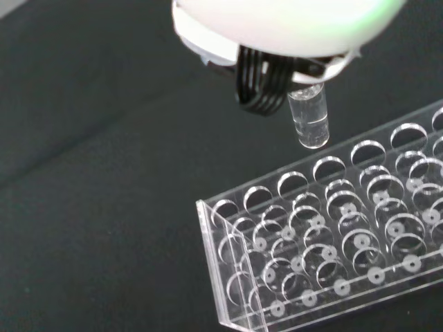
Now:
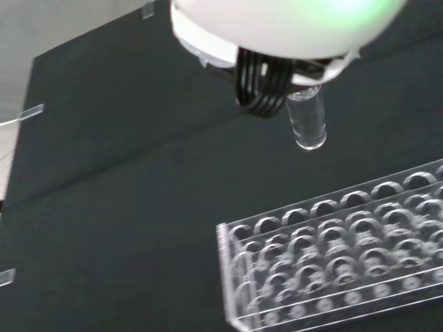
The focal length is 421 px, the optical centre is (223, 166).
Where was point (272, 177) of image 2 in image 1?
[260, 137]
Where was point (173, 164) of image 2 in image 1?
[141, 135]
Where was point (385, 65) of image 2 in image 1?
out of view
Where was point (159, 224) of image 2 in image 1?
[130, 208]
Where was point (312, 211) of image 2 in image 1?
[312, 172]
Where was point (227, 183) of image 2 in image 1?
[206, 150]
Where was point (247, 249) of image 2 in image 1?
[237, 228]
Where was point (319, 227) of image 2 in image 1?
[324, 192]
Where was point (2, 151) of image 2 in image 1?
out of view
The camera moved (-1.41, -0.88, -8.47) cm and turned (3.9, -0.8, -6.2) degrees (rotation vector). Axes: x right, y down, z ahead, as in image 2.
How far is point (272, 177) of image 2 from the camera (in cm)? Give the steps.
In image 1: (260, 137)
Lens distortion: small
Corrected for the turn = (260, 137) rotated by (-3.9, 0.8, 6.2) degrees = (267, 170)
Disparity in y = 170 − 177 = -7 px, too small to triangulate
Estimated depth ≈ 45.4 cm
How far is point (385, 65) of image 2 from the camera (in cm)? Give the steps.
In image 1: out of view, so can't triangulate
Estimated depth ≈ 48.1 cm
